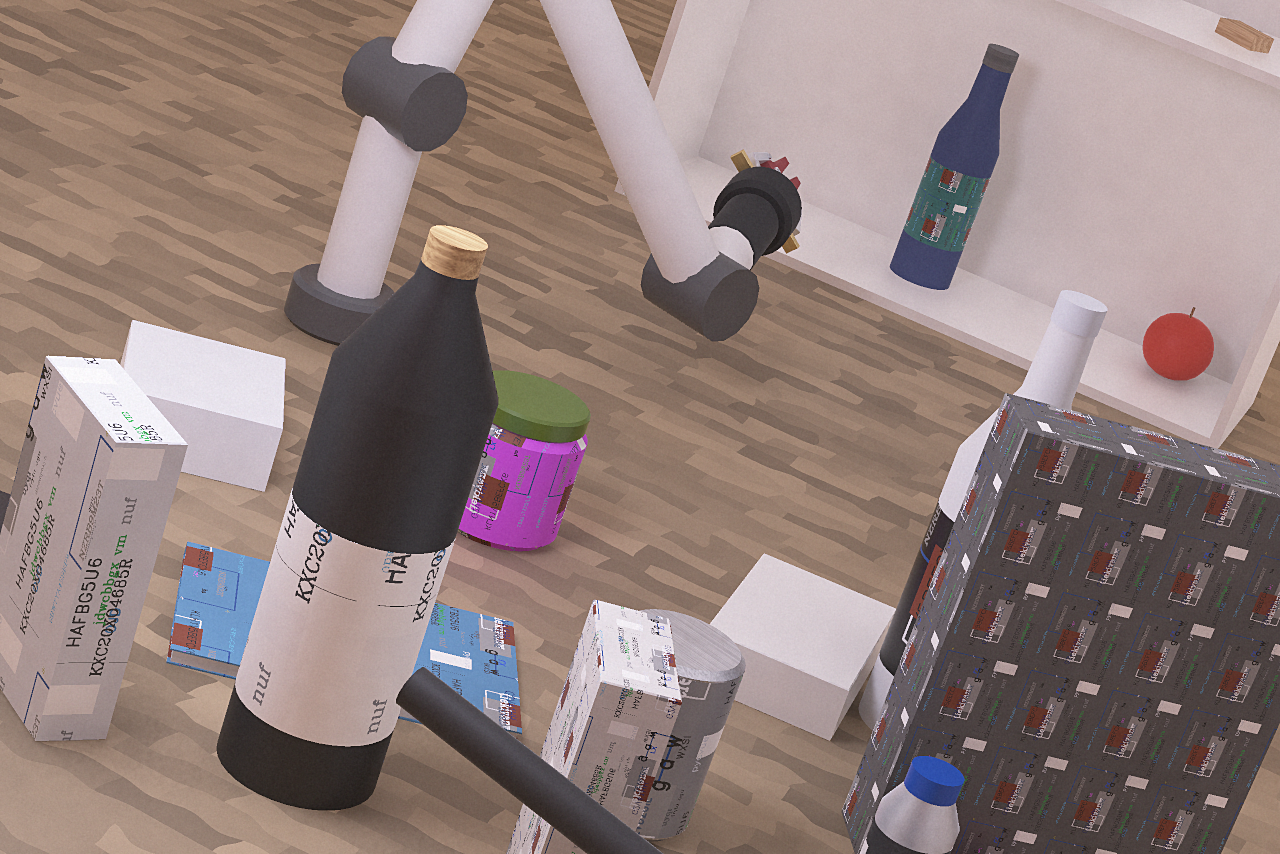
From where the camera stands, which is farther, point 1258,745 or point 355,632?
point 1258,745

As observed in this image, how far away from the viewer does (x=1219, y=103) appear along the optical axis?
2639 mm

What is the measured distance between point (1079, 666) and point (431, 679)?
420 millimetres

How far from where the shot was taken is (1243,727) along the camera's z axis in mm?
1612

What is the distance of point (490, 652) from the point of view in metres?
1.70

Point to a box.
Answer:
[802, 644]

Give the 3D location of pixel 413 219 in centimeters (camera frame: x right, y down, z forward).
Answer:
(-19.3, -17.7, 241.7)

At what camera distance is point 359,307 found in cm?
208.7

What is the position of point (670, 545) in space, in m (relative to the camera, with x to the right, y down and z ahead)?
(0.021, 0.081, 1.952)

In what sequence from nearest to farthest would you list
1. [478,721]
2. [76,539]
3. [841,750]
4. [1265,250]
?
[478,721] → [76,539] → [841,750] → [1265,250]

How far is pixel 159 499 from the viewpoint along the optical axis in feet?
4.70

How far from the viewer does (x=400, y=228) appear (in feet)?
7.82

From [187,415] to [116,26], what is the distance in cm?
95.9

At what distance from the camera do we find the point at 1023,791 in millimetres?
1614

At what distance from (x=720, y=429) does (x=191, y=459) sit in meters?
0.51

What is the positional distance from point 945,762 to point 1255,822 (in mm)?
375

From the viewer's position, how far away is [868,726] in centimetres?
178.8

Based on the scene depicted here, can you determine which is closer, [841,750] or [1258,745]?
[1258,745]
